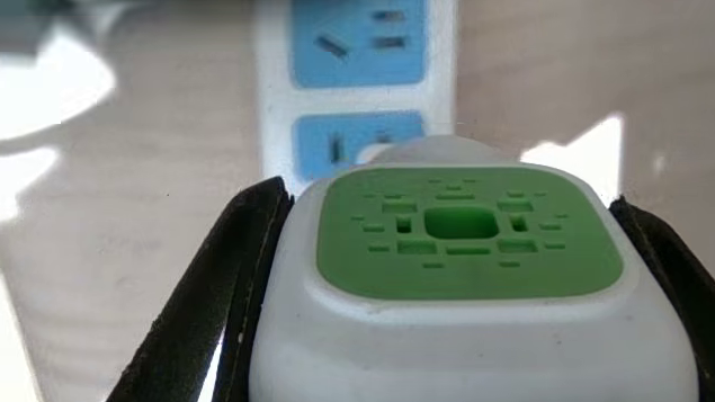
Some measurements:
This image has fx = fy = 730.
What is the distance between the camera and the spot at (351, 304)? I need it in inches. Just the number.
3.1
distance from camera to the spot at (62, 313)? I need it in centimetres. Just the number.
24.8
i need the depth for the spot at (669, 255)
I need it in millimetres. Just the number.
101
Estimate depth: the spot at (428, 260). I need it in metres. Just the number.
0.086
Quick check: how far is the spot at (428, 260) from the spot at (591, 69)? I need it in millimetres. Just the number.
169
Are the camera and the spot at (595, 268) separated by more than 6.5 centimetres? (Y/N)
Y
